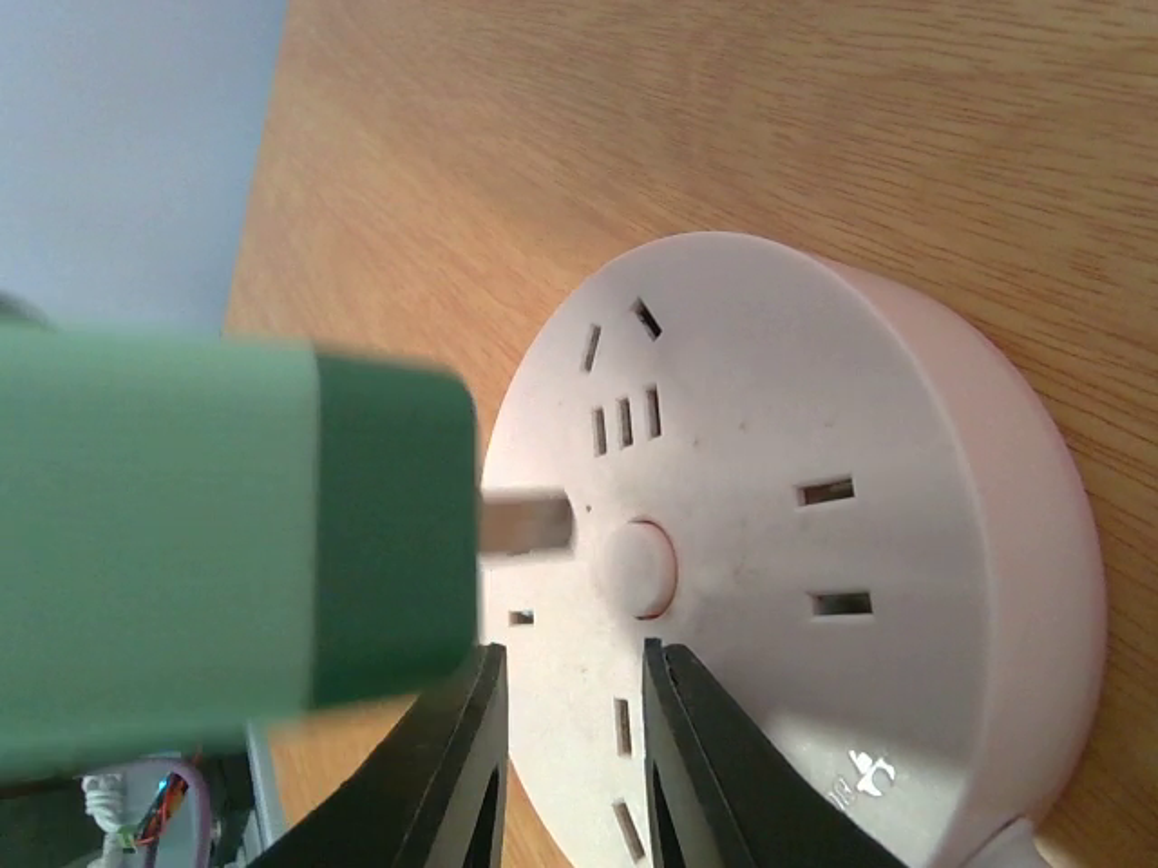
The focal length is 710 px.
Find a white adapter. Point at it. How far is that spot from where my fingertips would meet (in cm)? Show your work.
Where the fingertips would meet: pixel (578, 680), depth ~ 9.5 cm
White adapter: pixel (825, 496), depth ~ 8.2 cm
Ahead = object depth - fingertip depth = 8.2 - 9.5 = -1.3 cm
Right of the fingertips ~ 2.9 cm
Down from the fingertips ~ -2.6 cm
Total distance = sqrt(ahead**2 + right**2 + down**2) = sqrt((-1.3)**2 + 2.9**2 + (-2.6)**2) = 4.1 cm
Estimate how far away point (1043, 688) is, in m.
0.073
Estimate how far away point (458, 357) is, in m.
0.222
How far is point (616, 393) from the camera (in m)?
0.111
